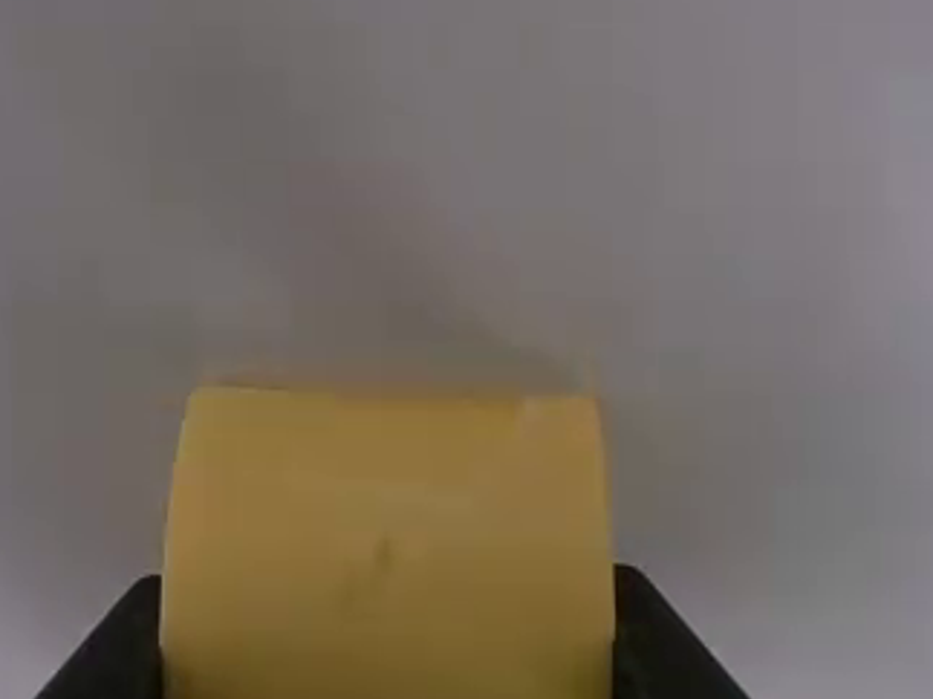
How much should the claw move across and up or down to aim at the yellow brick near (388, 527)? Along its own axes, the gripper should go toward the yellow brick near (388, 527) by 0 mm to the left and 18 mm up.
